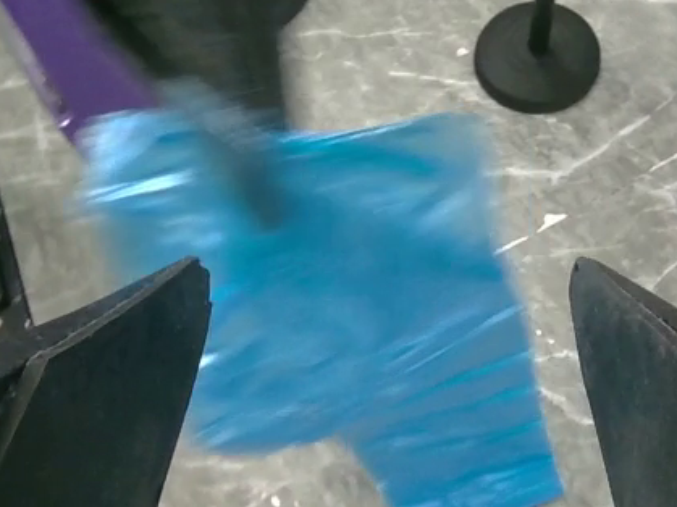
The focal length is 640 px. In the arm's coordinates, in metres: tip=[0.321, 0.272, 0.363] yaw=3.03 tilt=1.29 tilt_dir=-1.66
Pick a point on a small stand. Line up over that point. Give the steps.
Small stand: pixel (537, 50)
Spot straight below the gripper: (454, 408)
Gap right in the image ≈ 0.079 m
Gap up in the image ≈ 0.289 m
Image right, in the arm's axes = (cos(yaw), sin(yaw)) = (cos(3.03), sin(3.03)) = (-0.994, 0.111)
Image up, in the arm's axes = (-sin(yaw), cos(yaw)) = (-0.111, -0.994)
Move = gap right · image right + gap up · image up = 0.079 · (-0.994, 0.111) + 0.289 · (-0.111, -0.994) = (-0.111, -0.278) m
Target = tip + move = (0.321, 0.272) + (-0.111, -0.278) = (0.210, -0.006) m
Length of the move = √((-0.111)² + (-0.278)²) = 0.299 m
Lined up to begin with (within 0.02 m)? 0.299 ≥ 0.02, so no
